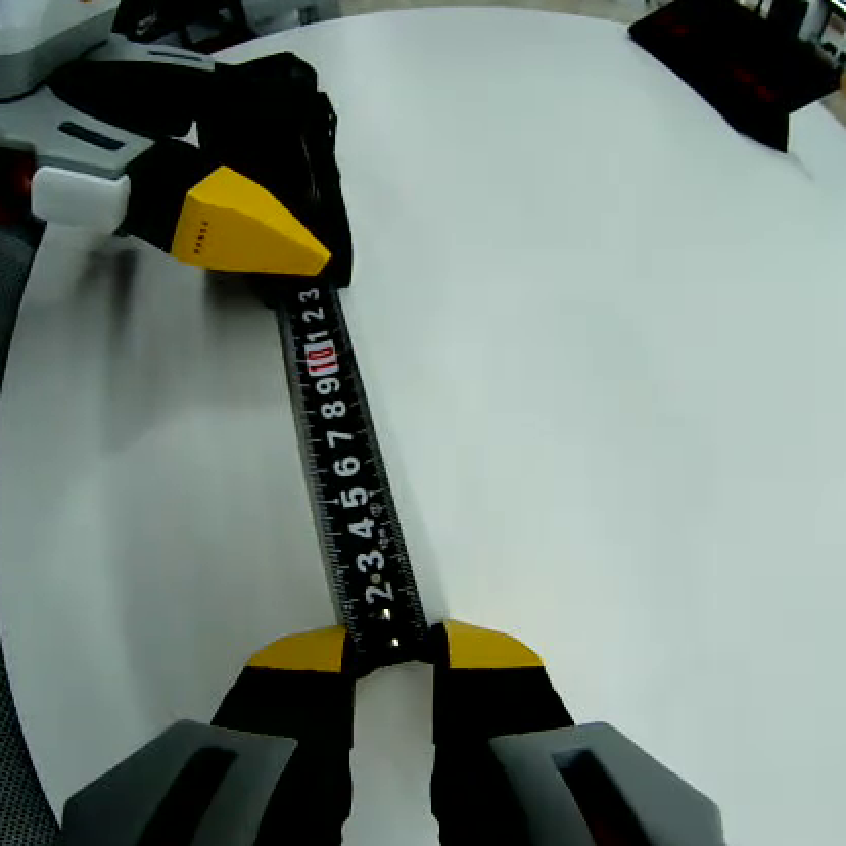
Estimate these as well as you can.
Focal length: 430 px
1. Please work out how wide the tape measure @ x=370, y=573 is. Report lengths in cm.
2.1 centimetres
